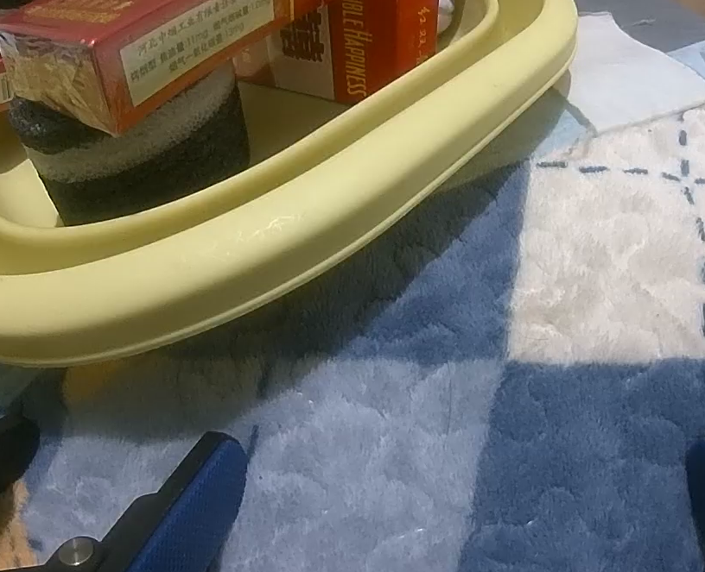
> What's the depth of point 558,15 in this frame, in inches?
Close to 6.6 in.
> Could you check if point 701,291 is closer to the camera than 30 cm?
yep
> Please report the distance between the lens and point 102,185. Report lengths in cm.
Depth: 14.8 cm.
